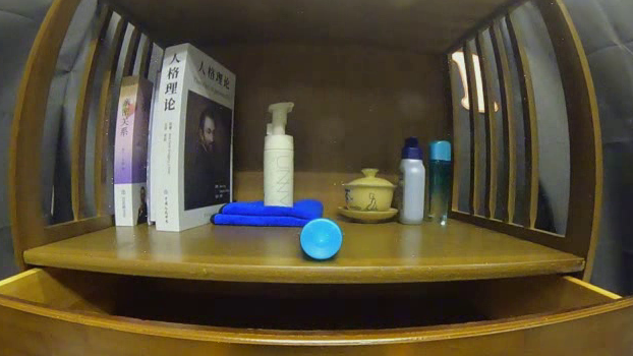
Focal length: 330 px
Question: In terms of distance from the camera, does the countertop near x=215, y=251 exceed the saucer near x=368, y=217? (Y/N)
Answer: N

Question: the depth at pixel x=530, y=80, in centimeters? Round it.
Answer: 33 centimeters.

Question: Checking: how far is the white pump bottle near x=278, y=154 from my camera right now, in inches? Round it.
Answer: The white pump bottle near x=278, y=154 sits about 19 inches away.

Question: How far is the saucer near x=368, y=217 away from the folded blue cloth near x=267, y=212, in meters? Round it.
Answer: About 0.14 meters apart.

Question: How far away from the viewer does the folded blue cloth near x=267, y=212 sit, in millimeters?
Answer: Its depth is about 422 millimeters.

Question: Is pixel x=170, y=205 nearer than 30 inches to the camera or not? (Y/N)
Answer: Y

